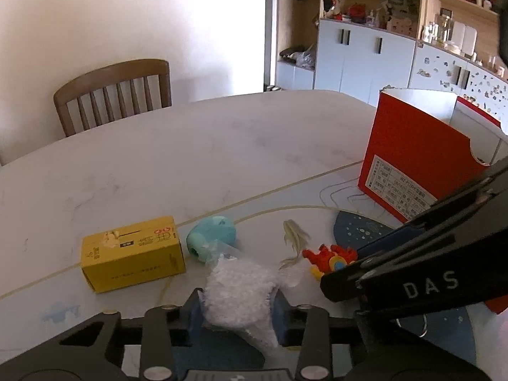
Q1. Is the yellow box small enough across to fit a 80 millimetres opening?
(A) Yes
(B) No
A1. A

